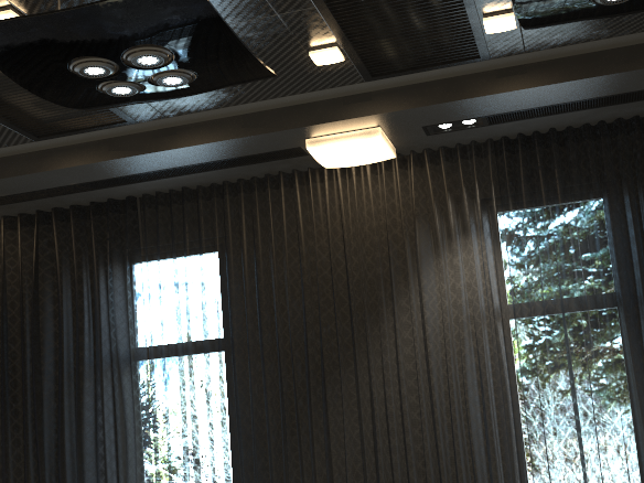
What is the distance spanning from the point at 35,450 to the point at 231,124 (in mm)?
2865

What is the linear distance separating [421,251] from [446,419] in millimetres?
1122

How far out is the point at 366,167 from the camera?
22.3 feet

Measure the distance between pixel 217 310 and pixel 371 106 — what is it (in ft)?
6.09

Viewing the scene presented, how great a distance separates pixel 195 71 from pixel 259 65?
30cm

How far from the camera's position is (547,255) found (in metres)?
6.46

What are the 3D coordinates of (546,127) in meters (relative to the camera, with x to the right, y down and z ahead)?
(1.50, -0.76, 6.59)

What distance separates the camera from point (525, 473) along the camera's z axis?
6.07 meters

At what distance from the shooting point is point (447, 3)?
5048 mm

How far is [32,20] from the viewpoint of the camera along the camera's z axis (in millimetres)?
4045

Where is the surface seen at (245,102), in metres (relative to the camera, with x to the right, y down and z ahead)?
(-0.48, -0.86, 6.10)

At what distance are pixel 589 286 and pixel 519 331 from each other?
0.53m

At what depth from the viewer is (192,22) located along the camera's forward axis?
410cm

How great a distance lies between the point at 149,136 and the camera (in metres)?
6.46

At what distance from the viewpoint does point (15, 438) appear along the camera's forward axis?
719cm

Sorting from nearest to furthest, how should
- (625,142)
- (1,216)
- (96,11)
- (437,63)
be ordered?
(96,11) < (437,63) < (625,142) < (1,216)

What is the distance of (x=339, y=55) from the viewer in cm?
541

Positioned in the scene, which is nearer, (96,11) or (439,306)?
(96,11)

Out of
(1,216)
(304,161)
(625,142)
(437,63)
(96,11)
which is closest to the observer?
(96,11)

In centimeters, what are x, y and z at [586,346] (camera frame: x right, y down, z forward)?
(170, 68, 629)

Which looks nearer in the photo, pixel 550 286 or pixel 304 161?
pixel 550 286

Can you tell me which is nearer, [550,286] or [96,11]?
[96,11]

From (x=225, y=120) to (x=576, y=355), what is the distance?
8.80 feet
